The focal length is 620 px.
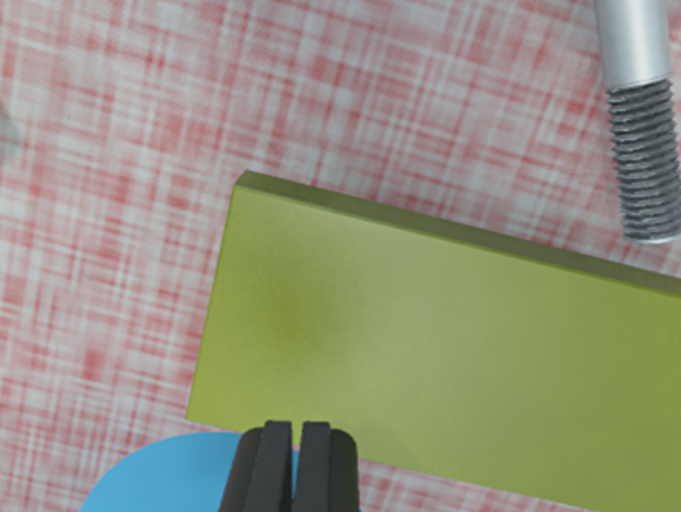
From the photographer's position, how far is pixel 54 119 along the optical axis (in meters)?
0.179

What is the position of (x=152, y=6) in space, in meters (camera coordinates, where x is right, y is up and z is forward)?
(-0.052, 0.069, 0.170)

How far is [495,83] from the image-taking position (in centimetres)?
17.8

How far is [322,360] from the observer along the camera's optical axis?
174 mm

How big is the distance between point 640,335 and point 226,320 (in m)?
0.115

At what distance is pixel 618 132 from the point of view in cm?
16.1

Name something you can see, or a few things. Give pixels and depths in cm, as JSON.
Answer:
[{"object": "bolt", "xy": [631, 34], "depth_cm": 15.0}, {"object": "box", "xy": [477, 352], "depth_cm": 17.4}]

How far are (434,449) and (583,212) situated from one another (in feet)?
0.277

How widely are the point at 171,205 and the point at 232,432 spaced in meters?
0.081

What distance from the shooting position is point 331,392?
0.580 feet

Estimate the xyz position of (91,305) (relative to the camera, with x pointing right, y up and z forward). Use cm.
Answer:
(-8.0, -1.6, 19.6)

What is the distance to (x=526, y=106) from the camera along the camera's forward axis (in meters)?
0.180

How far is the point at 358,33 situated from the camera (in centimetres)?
17.3

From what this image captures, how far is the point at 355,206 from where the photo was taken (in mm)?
172
